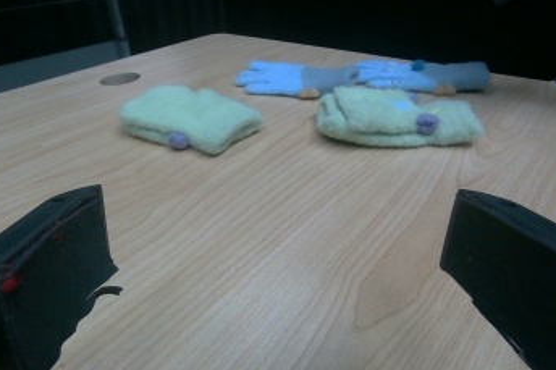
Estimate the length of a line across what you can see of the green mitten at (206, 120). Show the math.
Physical size ≈ 11.5 cm
Edges: (122, 108), (258, 129)
Apparent size = √((258 − 122)² + (129 − 108)²) = 138 px
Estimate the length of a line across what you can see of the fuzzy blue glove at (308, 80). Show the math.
Physical size ≈ 12.5 cm
Edges: (238, 77), (354, 83)
Apparent size = √((354 − 238)² + (83 − 77)²) = 116 px
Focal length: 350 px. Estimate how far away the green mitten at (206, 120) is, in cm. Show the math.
Distance from the camera = focal length × physical size / apparent size = 350 × 11.5 / 138 = 29.2 cm
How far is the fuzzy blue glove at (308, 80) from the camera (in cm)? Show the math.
Distance from the camera = focal length × physical size / apparent size = 350 × 12.5 / 116 = 37.7 cm
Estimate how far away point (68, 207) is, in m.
0.079
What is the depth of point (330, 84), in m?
0.335
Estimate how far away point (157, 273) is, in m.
0.173
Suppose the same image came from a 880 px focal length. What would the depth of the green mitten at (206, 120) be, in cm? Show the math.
Distance from the camera = focal length × physical size / apparent size = 880 × 11.5 / 138 = 73.3 cm
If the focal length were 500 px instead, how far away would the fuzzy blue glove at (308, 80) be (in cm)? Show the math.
Distance from the camera = focal length × physical size / apparent size = 500 × 12.5 / 116 = 53.9 cm
